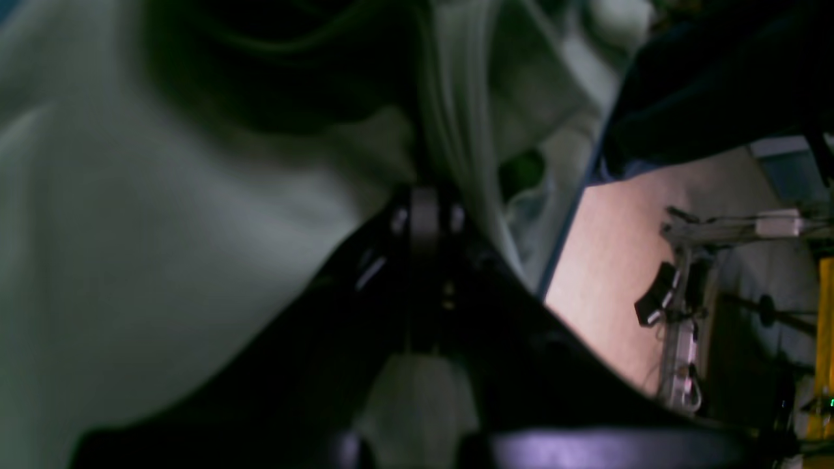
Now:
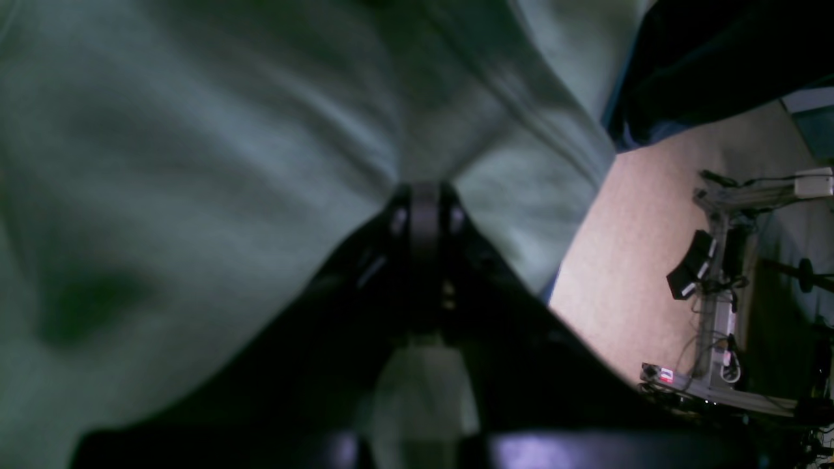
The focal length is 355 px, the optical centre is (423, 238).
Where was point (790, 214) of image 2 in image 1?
[751, 252]
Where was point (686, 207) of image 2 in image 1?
[653, 239]
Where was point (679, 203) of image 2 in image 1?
[647, 235]
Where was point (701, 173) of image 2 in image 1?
[667, 209]
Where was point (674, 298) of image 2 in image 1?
[640, 325]
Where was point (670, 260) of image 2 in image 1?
[638, 288]
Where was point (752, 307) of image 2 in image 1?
[712, 338]
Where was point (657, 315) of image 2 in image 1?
[624, 341]
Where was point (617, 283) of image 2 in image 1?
[588, 308]
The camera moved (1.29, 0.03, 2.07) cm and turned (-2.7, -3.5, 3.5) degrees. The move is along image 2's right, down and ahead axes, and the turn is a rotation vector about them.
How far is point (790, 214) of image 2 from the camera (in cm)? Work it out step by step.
Same point in image 1: (751, 252)
Lens distortion: small
Without the rotation = (751, 252) rotated by (2.7, 3.5, -3.5) degrees = (794, 214)
Disparity in x = 794 − 790 = 4 px, too small to triangulate
Estimated depth ≈ 186.4 cm
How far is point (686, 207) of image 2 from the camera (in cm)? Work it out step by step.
Same point in image 1: (653, 239)
Lens distortion: small
Without the rotation = (653, 239) rotated by (2.7, 3.5, -3.5) degrees = (685, 207)
Disparity in x = 685 − 686 = -1 px, too small to triangulate
Estimated depth ≈ 158.2 cm
